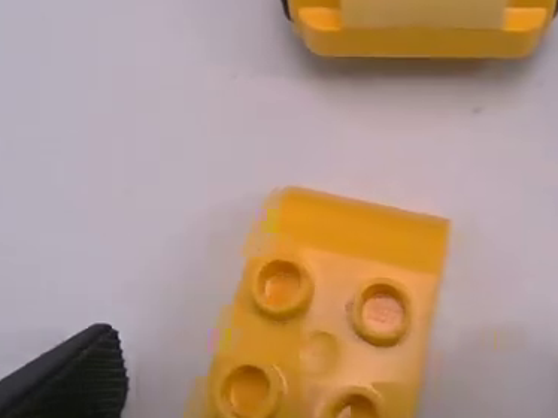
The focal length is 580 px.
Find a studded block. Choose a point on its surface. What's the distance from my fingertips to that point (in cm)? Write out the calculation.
Where the fingertips would meet: pixel (366, 354), depth ≈ 9.5 cm
Studded block: pixel (321, 363), depth ≈ 8.5 cm
Forward = object depth - fingertip depth = 8.5 - 9.5 = -1.0 cm
Right of the fingertips ≈ -0.7 cm
Down from the fingertips ≈ -0.2 cm
Total distance = sqrt(forward^2 + right^2 + down^2) = sqrt((-1.0)^2 + (-0.7)^2 + (-0.2)^2) = 1.2 cm
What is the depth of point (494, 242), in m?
0.12
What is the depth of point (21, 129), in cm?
13.3
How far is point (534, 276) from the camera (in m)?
0.11
